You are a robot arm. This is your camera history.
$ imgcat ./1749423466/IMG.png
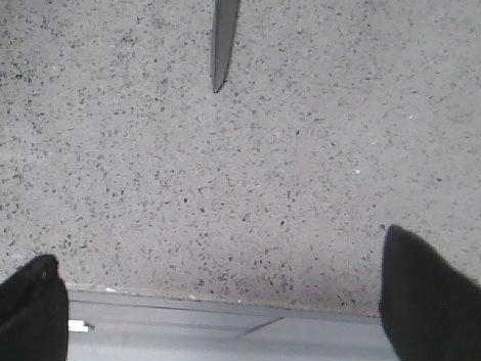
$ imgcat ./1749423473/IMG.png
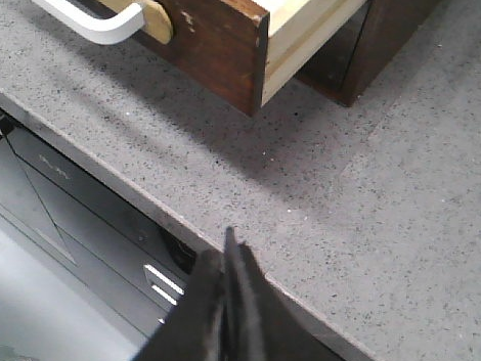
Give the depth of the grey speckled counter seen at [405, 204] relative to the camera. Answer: 40.1 cm
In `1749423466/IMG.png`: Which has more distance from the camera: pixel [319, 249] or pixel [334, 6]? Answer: pixel [334, 6]
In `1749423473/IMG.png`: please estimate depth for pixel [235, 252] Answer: 10.9 cm
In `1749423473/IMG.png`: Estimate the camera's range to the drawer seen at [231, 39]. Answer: 24.9 cm
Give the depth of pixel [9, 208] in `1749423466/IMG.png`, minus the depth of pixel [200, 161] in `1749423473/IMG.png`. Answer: -16.0 cm
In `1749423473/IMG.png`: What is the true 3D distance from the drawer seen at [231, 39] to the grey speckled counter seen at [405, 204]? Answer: 22.0 cm
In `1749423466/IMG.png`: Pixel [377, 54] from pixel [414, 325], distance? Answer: 23.6 cm
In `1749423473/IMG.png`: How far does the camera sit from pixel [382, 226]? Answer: 39.0 cm
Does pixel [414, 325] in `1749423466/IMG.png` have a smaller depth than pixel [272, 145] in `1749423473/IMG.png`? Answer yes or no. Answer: yes
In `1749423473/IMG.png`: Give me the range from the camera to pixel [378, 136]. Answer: 43.2 cm
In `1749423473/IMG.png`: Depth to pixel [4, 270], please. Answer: 123.2 cm
